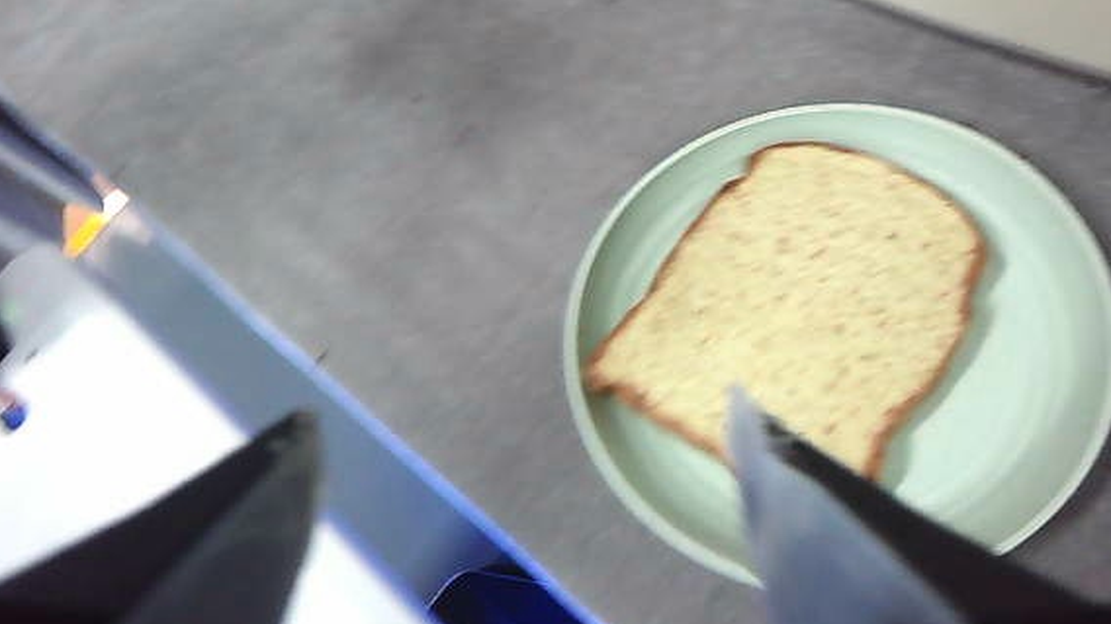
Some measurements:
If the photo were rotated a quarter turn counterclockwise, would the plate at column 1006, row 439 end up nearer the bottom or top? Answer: Top.
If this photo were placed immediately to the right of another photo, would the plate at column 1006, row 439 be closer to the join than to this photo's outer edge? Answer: No.
